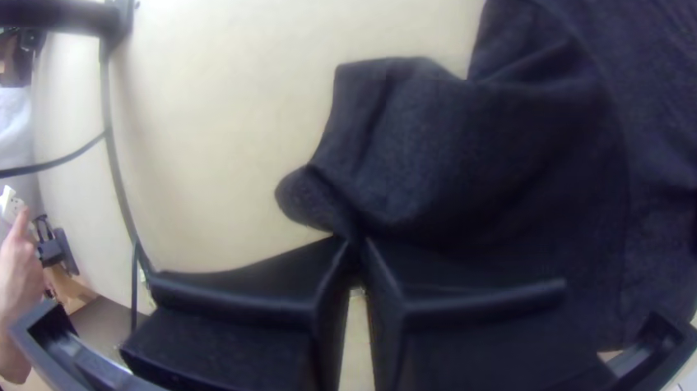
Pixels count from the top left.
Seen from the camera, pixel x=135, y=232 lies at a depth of 17.7 cm.
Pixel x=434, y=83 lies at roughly 8.7 cm from the camera.
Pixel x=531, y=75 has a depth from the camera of 8.8 cm.
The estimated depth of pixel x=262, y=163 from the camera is 13.3 cm.
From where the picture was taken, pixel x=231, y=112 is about 13.0 cm away.
